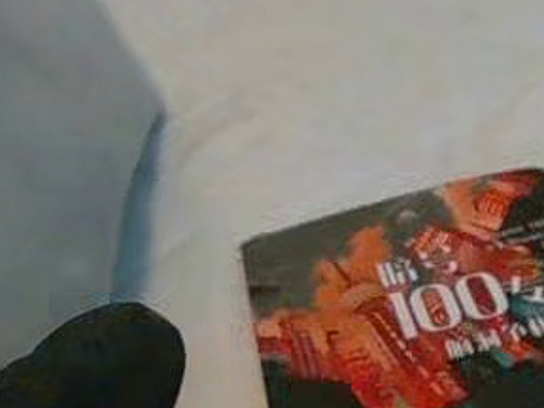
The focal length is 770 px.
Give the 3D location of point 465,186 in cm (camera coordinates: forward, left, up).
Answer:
(36.0, -9.0, 0.8)

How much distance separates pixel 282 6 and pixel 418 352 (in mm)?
373

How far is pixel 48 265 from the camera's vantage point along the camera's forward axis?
24.3cm

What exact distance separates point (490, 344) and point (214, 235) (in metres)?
0.154

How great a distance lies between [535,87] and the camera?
1.524ft

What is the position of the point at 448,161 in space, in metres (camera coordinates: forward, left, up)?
(0.414, -0.095, 0.022)

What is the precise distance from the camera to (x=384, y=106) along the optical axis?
467 mm

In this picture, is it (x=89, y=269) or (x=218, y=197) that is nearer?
(x=89, y=269)

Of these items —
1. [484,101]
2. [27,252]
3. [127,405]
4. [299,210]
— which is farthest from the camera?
[484,101]

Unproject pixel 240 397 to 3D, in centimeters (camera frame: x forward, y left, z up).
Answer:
(30.4, 1.2, -7.7)

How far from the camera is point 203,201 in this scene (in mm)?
412

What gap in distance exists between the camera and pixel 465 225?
34.1cm

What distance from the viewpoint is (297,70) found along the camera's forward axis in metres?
0.515

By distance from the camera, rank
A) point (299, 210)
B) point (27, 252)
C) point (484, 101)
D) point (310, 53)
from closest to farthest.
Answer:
point (27, 252)
point (299, 210)
point (484, 101)
point (310, 53)

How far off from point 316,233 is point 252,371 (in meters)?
0.077

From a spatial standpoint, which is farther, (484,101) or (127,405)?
(484,101)

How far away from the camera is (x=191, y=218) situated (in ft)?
1.320

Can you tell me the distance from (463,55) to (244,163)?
172 mm

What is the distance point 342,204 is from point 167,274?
0.094m

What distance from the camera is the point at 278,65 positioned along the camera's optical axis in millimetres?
526

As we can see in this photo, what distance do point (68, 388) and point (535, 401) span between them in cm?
22.6

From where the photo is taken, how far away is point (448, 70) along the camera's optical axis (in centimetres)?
49.2

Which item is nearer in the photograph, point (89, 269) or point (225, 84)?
point (89, 269)
